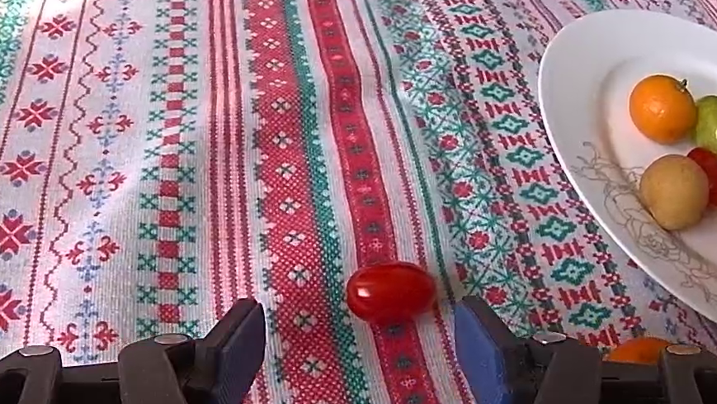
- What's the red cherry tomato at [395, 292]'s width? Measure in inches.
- I'd estimate 0.7 inches.
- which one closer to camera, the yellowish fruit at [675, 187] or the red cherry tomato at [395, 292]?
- It's the red cherry tomato.
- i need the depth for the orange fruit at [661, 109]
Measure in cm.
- It's roughly 23.8 centimetres from the lens.
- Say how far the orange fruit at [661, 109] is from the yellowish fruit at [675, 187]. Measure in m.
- They're about 0.046 metres apart.
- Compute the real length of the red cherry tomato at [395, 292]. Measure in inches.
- I'd guess 1.1 inches.
